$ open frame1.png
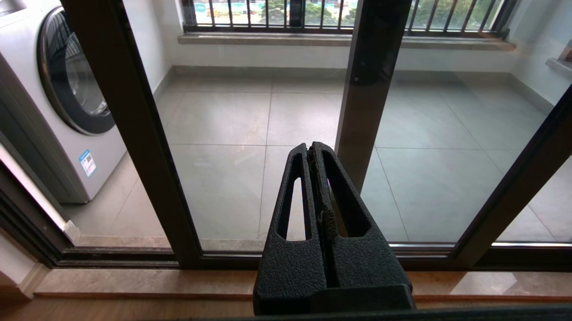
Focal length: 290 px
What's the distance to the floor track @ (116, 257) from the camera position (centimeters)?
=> 105.4 cm
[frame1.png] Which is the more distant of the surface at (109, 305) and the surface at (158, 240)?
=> the surface at (158, 240)
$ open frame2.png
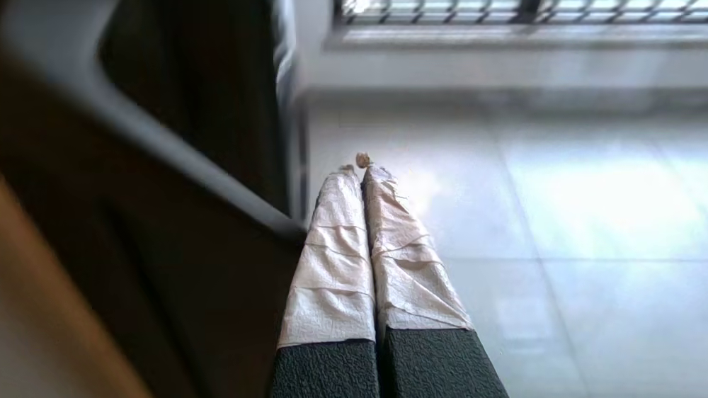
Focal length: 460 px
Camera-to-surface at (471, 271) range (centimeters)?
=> 139.2 cm
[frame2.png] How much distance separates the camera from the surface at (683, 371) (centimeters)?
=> 120.7 cm
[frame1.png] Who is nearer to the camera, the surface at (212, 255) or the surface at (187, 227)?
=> the surface at (187, 227)
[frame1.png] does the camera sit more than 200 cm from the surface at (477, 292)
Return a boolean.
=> false
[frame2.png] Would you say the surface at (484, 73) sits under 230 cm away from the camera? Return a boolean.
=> true
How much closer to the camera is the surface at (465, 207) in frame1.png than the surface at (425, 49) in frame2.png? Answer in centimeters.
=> 92.8 cm
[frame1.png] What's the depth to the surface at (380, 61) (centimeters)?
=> 53.1 cm
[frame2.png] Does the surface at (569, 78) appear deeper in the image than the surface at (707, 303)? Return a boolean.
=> true
